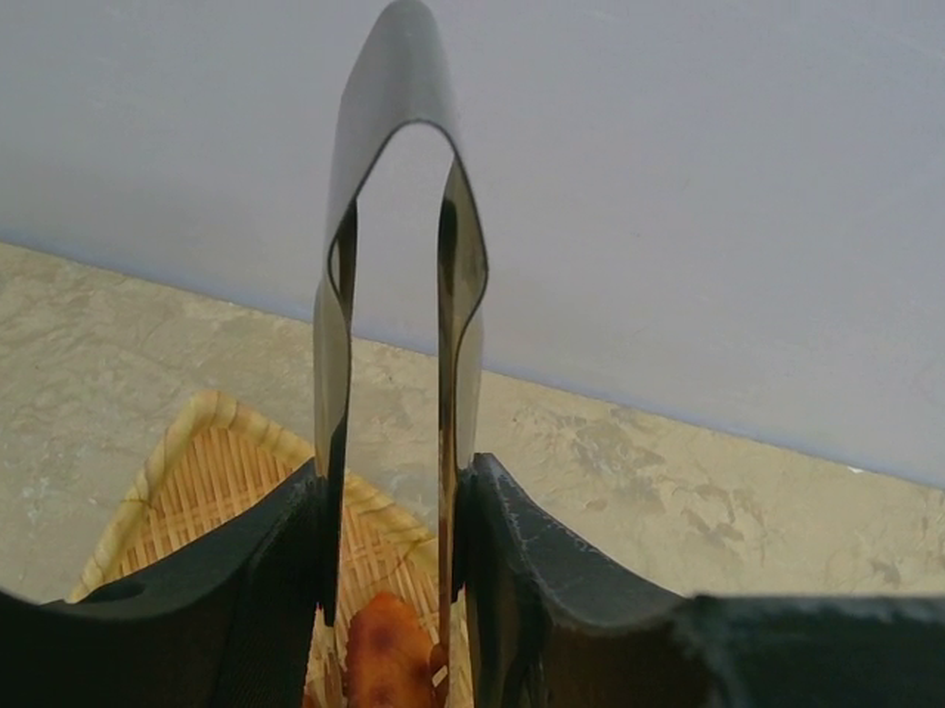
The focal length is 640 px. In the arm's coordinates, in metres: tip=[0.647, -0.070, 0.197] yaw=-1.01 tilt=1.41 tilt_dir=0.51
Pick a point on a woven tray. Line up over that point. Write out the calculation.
Woven tray: pixel (226, 456)
Spot straight below the gripper: (304, 604)
Gap right in the image ≈ -0.043 m
Gap up in the image ≈ 0.046 m
Image right, in the arm's axes = (cos(yaw), sin(yaw)) = (cos(-1.01), sin(-1.01)) = (0.532, -0.847)
Image up, in the arm's axes = (-sin(yaw), cos(yaw)) = (0.847, 0.532)
Move = gap right × image right + gap up × image up = -0.043 × (0.532, -0.847) + 0.046 × (0.847, 0.532) = (0.016, 0.061) m
Goal = tip + move = (0.647, -0.070) + (0.016, 0.061) = (0.663, -0.009) m
Distance to move = √(0.016² + 0.061²) = 0.063 m
Already lined up (within 0.02 m)? 0.063 ≥ 0.02, so no
